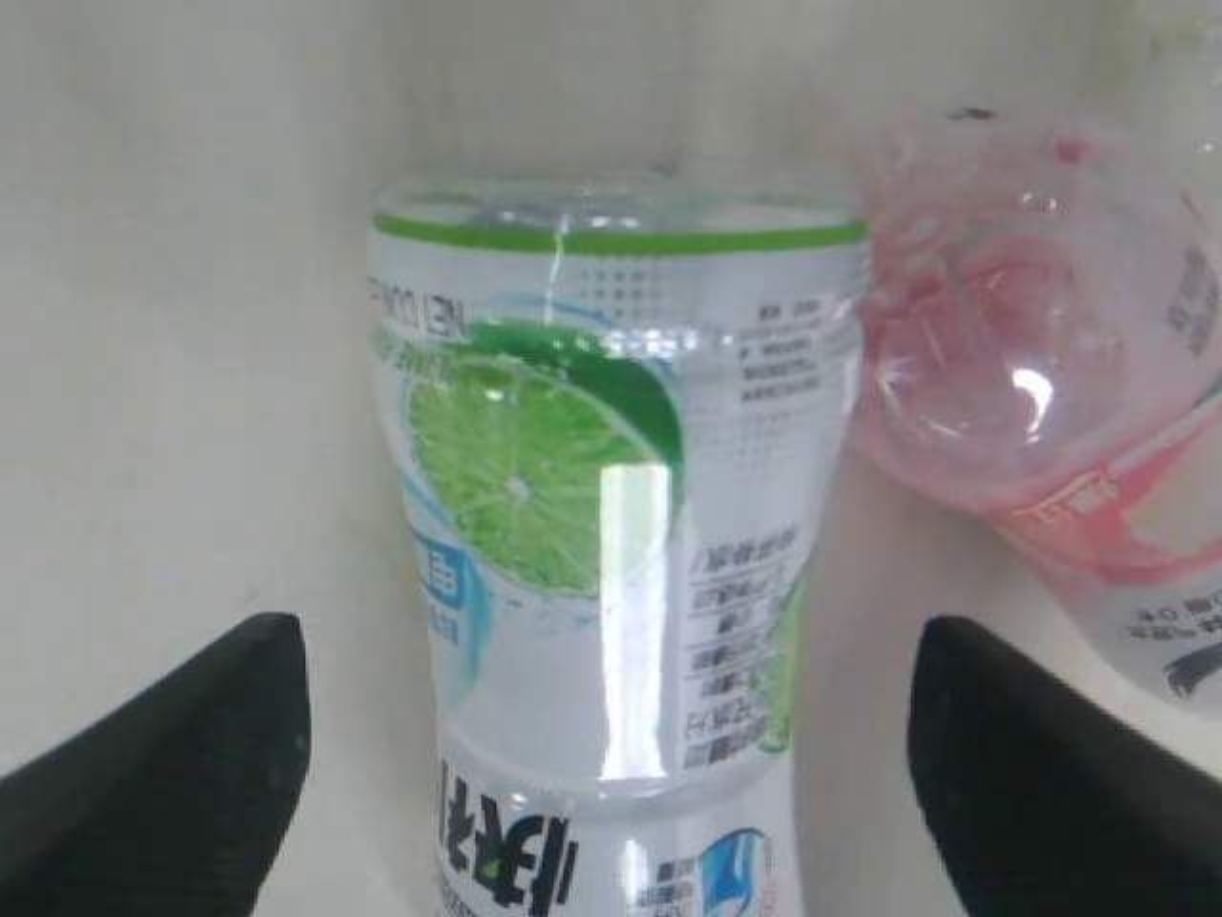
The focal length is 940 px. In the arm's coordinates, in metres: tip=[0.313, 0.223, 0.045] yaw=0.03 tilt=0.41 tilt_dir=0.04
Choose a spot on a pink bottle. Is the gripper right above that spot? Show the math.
Pink bottle: pixel (1041, 310)
Spot straight below the gripper: (602, 670)
Offset right in the image ~ 0.077 m
Offset up in the image ~ 0.040 m
Image right, in the arm's axes = (cos(yaw), sin(yaw)) = (cos(0.03), sin(0.03)) = (1.000, 0.030)
Image up, in the arm's axes = (-sin(yaw), cos(yaw)) = (-0.030, 1.000)
Move = offset right * image right + offset up * image up = 0.077 * (1.000, 0.030) + 0.040 * (-0.030, 1.000) = (0.076, 0.042) m
New position = tip + move = (0.313, 0.223) + (0.076, 0.042) = (0.389, 0.265) m
Length of the move = sqrt(0.076**2 + 0.042**2) = 0.087 m
Lined up (within 0.02 m)? 0.087 >= 0.02, so no
